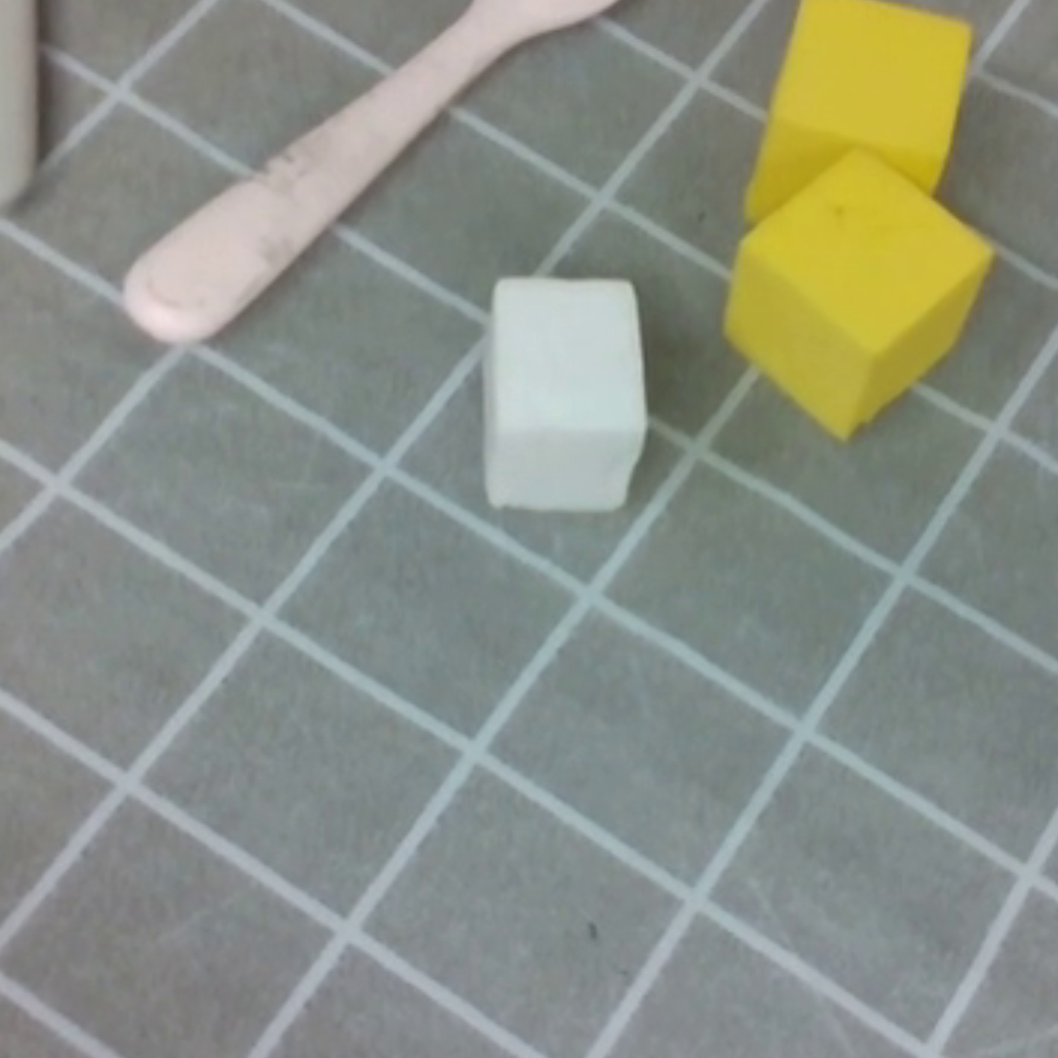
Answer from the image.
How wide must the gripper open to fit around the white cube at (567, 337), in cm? 2.9
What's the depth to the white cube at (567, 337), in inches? 13.3
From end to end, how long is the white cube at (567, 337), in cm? 4.6
